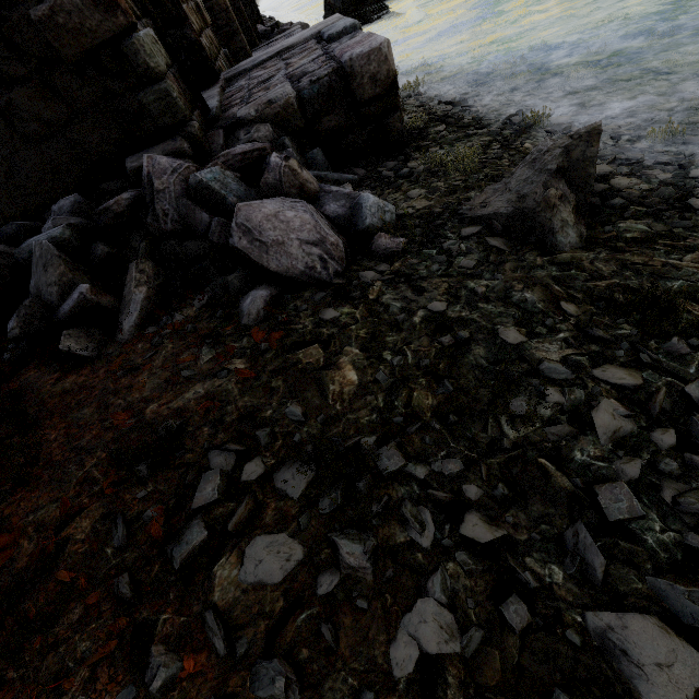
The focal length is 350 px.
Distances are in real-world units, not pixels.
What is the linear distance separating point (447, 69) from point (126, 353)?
997cm

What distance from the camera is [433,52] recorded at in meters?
11.1

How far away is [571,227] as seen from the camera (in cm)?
254

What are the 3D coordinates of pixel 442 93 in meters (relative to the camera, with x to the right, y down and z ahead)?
(1.84, -5.04, 6.88)

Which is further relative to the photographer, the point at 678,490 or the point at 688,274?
the point at 688,274

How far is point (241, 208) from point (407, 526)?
2.53 m

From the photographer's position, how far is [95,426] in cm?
196

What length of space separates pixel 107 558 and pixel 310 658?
3.03 ft

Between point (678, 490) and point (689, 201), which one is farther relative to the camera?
point (689, 201)

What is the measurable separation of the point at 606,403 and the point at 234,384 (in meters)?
1.89

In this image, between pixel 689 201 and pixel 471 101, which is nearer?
pixel 689 201

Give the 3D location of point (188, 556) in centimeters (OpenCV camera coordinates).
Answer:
(-61, 78, 132)

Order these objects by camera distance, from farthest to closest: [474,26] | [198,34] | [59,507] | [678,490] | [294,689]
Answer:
[474,26]
[198,34]
[59,507]
[678,490]
[294,689]

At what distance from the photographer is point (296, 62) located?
494 cm

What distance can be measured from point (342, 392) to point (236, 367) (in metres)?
0.68

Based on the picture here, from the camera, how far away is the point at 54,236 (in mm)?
2854

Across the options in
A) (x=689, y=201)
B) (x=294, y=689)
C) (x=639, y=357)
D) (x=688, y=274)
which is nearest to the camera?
(x=294, y=689)

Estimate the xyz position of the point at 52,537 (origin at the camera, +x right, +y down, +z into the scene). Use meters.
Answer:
(-1.26, 0.80, 1.48)

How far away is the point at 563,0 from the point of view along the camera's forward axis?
1078 cm

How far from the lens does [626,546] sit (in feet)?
3.94

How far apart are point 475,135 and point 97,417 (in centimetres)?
529

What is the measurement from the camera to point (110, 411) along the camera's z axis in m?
2.03

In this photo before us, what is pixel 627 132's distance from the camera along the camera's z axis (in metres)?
3.85
